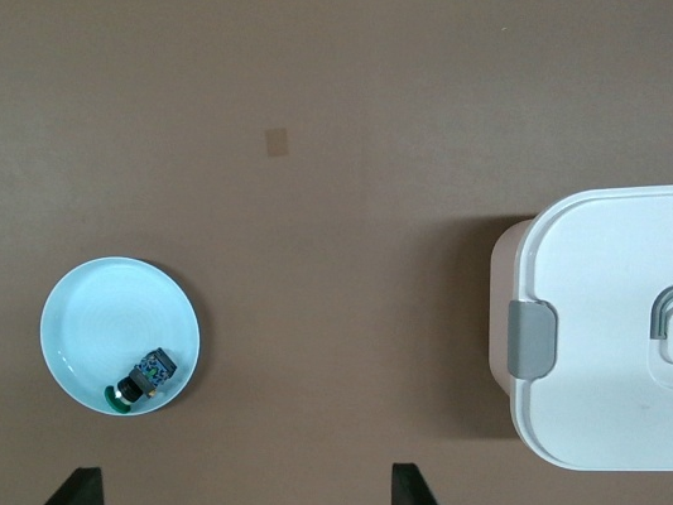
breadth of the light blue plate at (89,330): 18.6 cm
